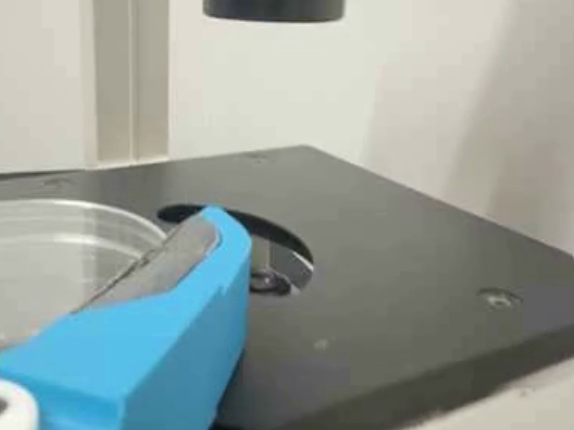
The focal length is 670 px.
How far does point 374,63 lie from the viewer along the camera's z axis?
438 mm

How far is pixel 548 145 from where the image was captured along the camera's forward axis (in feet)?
1.092

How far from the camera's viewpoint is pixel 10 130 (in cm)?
79.2

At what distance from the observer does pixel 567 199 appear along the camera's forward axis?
329mm

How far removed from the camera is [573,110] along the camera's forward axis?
1.043 ft

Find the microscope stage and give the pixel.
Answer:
(397,285)

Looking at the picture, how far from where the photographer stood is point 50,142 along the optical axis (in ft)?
2.665

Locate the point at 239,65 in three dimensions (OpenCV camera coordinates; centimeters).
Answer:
(-3.9, -12.5, 55.0)

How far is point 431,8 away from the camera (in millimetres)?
389

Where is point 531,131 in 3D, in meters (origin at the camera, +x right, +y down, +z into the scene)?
(0.119, -0.041, 0.339)

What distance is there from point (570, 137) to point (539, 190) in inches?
1.22

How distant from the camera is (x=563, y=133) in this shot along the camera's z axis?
324 millimetres
